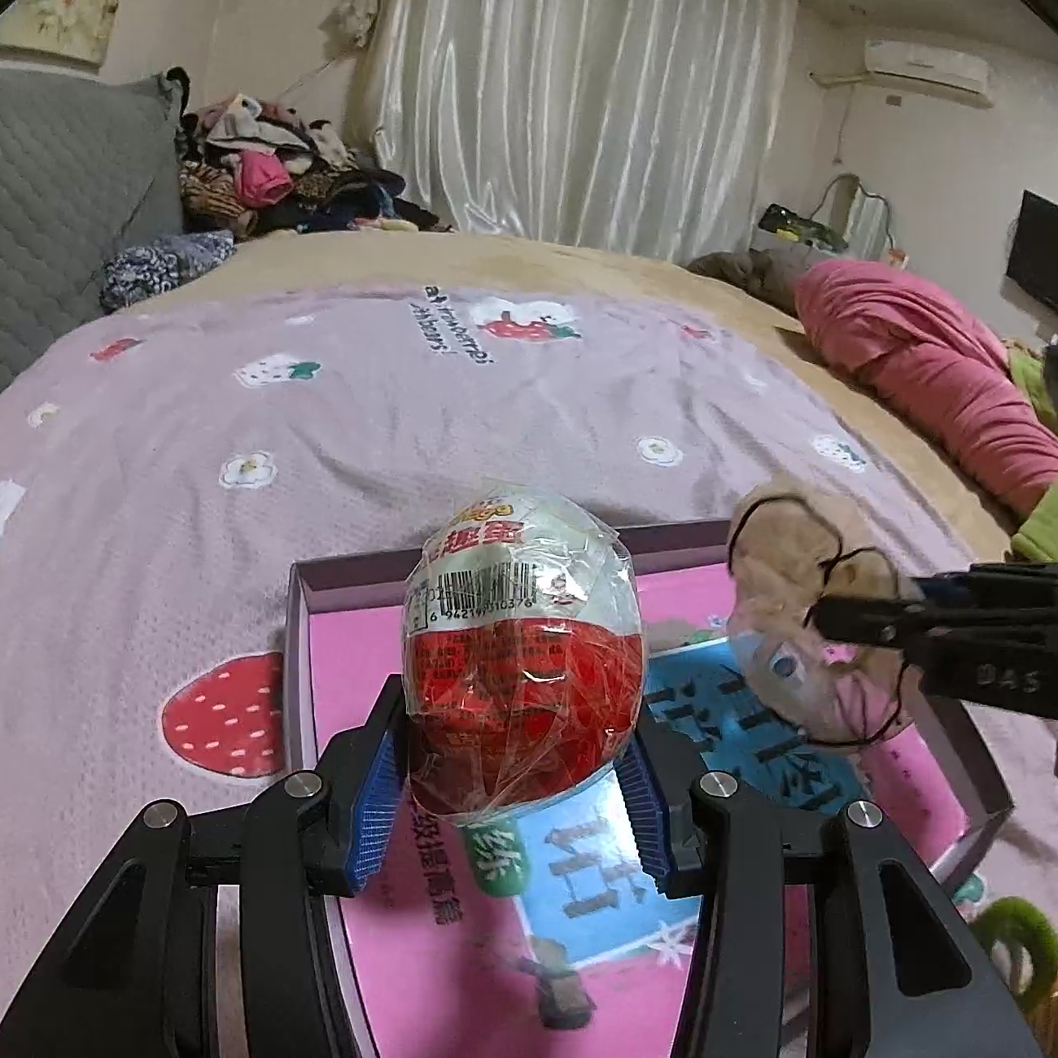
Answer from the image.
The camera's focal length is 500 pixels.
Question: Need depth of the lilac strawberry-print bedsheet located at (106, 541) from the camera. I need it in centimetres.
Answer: 21 cm

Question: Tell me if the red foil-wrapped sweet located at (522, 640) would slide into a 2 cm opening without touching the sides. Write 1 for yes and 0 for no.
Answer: 0

